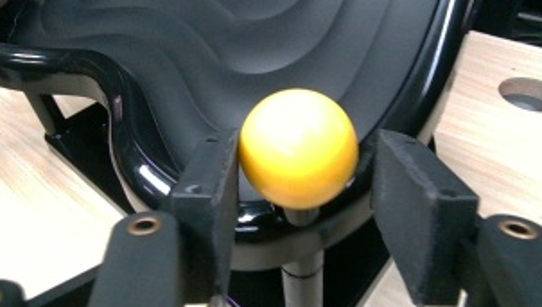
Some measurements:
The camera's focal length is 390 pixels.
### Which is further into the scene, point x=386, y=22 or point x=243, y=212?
Point x=386, y=22.

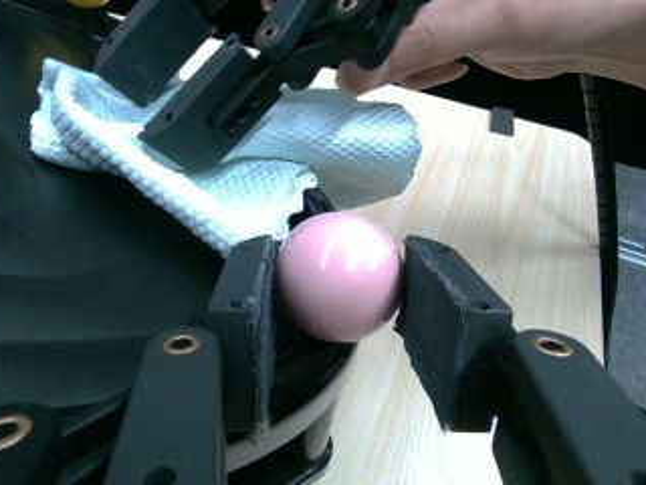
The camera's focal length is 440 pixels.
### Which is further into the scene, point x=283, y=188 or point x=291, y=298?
Point x=283, y=188.

